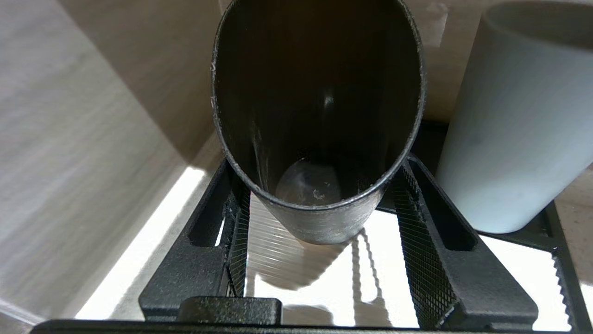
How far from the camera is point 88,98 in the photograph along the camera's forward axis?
164 millimetres

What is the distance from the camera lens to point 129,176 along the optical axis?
20.6 cm

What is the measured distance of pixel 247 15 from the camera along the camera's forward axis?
0.078m

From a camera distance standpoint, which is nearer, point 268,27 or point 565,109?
point 268,27

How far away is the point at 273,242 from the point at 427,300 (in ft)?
0.408

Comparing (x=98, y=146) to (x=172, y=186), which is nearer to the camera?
(x=98, y=146)

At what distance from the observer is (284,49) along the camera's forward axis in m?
0.093

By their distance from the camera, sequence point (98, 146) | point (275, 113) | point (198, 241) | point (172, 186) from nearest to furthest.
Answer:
point (198, 241), point (275, 113), point (98, 146), point (172, 186)

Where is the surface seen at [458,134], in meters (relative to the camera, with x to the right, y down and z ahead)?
(0.089, -0.020, 0.167)

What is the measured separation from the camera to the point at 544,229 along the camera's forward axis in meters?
0.186

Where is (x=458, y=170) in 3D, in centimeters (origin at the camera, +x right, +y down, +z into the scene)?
(9.3, 0.0, 17.4)

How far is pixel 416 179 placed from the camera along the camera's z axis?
85mm

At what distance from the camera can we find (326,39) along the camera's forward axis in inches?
3.61

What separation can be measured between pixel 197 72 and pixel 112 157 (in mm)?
102

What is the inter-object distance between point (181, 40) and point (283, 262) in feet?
0.570

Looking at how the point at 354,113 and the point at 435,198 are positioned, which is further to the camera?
the point at 354,113

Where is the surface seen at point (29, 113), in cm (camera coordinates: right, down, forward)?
(-12.3, -2.6, 13.8)

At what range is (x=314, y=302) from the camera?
16.0 cm

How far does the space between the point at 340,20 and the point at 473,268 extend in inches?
2.78

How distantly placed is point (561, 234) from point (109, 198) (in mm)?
282

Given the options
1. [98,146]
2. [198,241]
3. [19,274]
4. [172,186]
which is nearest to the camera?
[198,241]

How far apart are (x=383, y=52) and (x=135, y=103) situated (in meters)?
0.173

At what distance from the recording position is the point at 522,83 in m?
0.125
